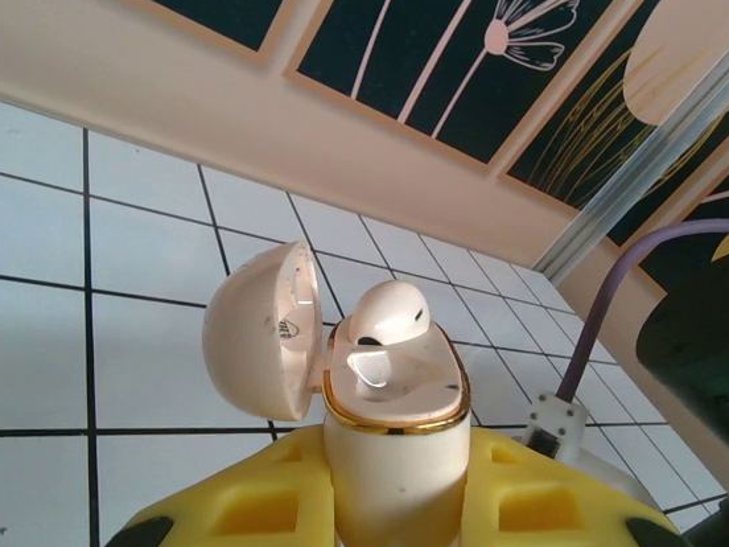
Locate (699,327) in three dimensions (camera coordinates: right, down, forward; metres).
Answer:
(0.109, 0.017, 0.165)

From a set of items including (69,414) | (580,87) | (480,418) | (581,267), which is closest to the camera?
(69,414)

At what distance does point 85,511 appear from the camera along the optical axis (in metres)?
0.23

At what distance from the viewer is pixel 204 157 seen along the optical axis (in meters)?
0.56

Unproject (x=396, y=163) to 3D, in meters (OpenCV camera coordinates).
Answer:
(0.041, -0.139, 0.657)

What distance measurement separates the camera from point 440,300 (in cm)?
57.9

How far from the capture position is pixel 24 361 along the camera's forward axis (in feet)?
0.87

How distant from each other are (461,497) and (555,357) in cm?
60.9

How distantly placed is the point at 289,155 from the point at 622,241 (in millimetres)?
573

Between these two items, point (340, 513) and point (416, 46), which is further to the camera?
point (416, 46)

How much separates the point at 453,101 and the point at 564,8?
0.534 feet

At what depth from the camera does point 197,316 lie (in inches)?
14.02

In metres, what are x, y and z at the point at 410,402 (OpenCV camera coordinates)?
(0.006, 0.018, 0.072)

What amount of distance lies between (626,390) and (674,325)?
575 mm

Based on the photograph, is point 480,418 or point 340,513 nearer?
point 340,513

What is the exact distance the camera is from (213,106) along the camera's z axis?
526 millimetres

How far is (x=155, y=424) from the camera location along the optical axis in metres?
0.28

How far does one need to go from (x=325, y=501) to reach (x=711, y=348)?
140 millimetres

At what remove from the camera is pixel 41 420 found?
0.25 meters

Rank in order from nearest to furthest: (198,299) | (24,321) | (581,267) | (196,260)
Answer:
(24,321), (198,299), (196,260), (581,267)

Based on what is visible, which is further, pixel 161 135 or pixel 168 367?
pixel 161 135

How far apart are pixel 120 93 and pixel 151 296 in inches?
9.62

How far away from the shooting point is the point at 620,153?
2.647 feet
